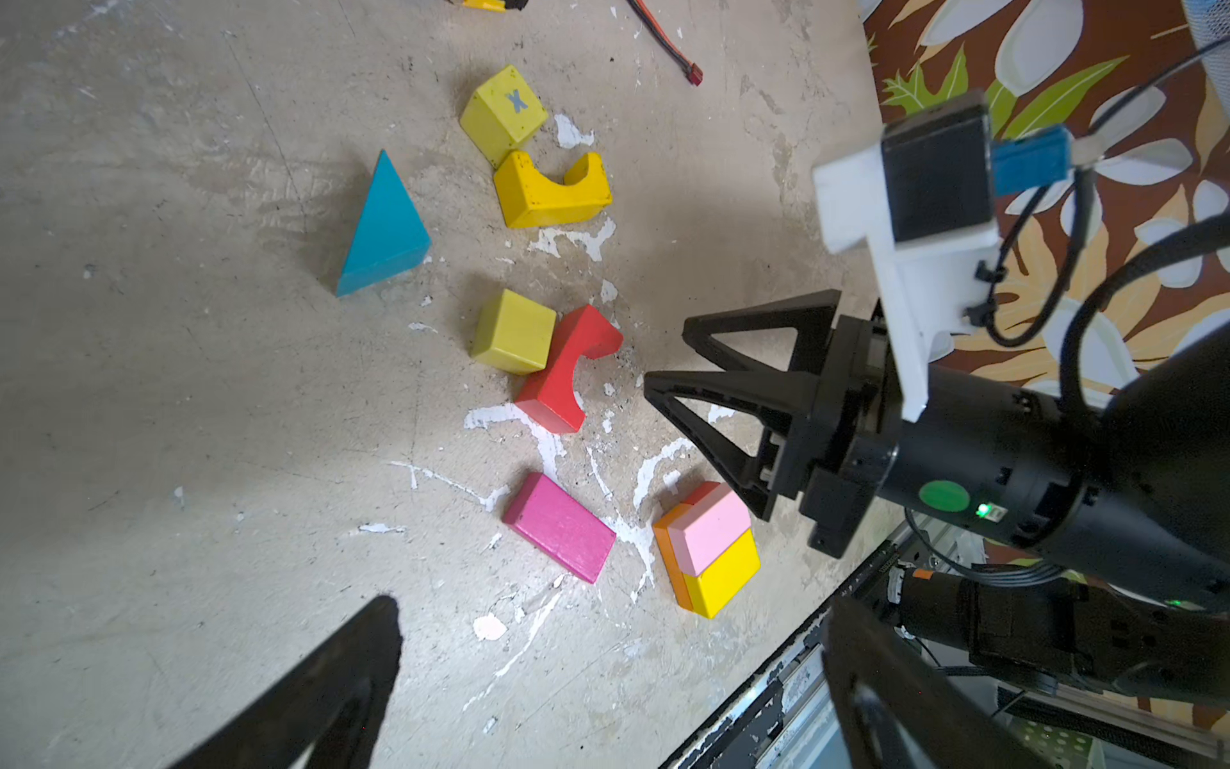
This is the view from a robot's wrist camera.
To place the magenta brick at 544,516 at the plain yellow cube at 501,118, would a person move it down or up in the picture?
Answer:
up
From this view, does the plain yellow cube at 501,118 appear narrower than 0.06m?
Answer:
yes
